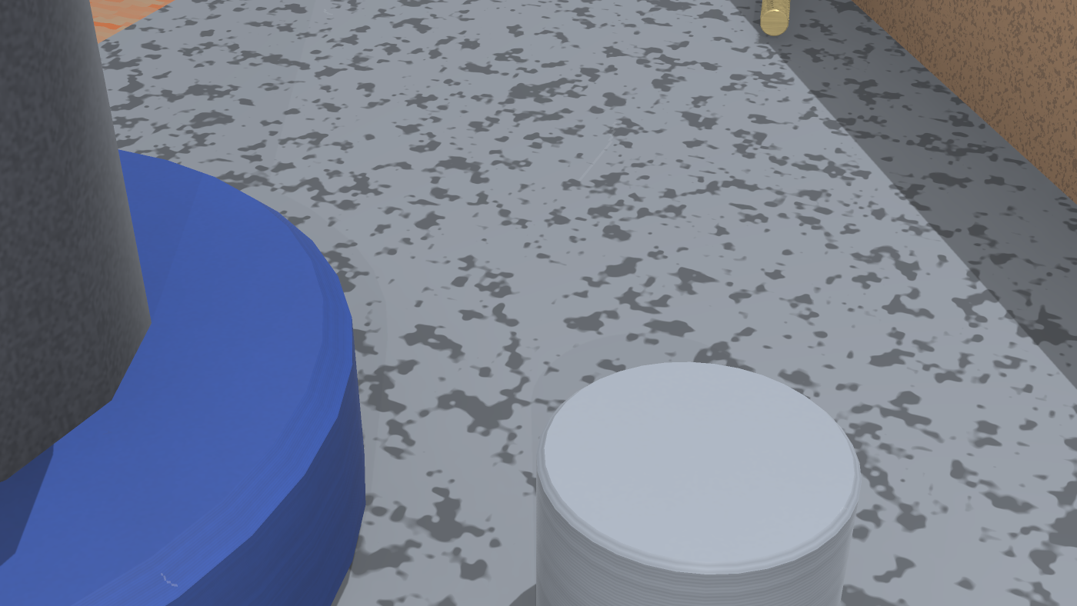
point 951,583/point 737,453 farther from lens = point 951,583
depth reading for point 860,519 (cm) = 21.1
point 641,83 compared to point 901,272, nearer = point 901,272
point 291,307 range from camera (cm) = 19.7
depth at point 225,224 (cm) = 21.8
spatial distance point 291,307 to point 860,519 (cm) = 9.4
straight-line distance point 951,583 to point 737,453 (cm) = 5.2
